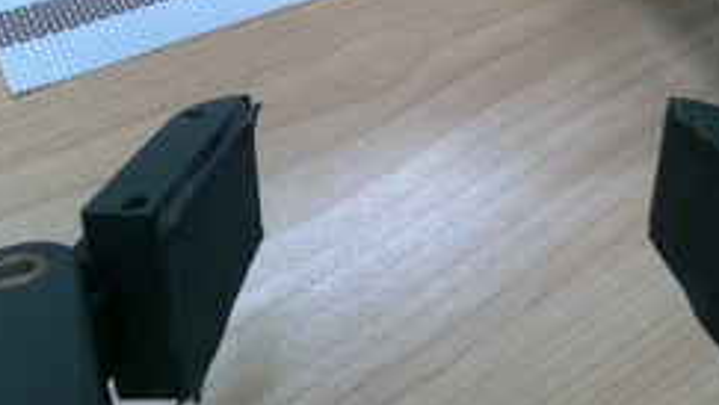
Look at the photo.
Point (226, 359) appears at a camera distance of 0.137 metres.
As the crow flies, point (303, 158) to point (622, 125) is 0.089 metres.
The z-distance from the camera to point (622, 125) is 0.173 metres.
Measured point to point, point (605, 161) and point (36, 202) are 0.138 metres apart.
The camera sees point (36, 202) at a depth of 0.147 metres.
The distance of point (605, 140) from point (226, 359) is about 0.111 metres.
